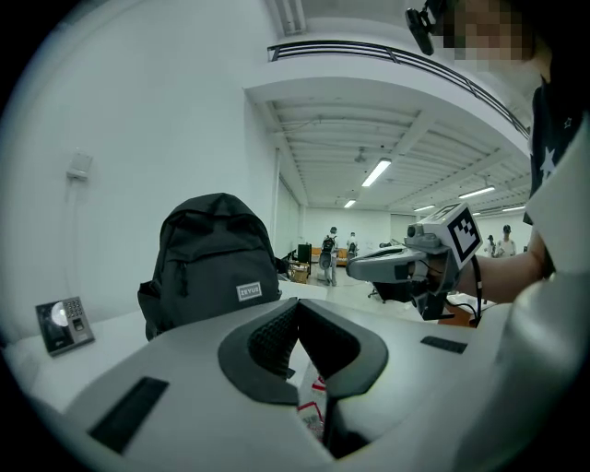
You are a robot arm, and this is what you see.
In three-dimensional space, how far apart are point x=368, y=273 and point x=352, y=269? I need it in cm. Approximately 2.1 cm.
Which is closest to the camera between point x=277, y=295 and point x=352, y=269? Going with point x=352, y=269.
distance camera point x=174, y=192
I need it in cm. I'd estimate 54.3 cm.
